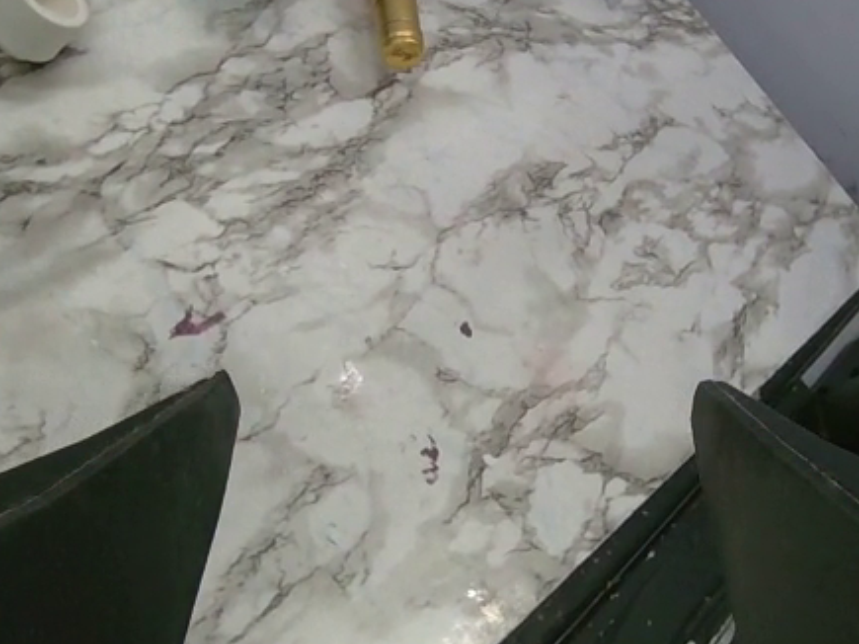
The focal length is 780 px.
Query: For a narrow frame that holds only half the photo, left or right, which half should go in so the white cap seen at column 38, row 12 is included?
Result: left
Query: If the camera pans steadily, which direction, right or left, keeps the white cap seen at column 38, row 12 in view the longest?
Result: left
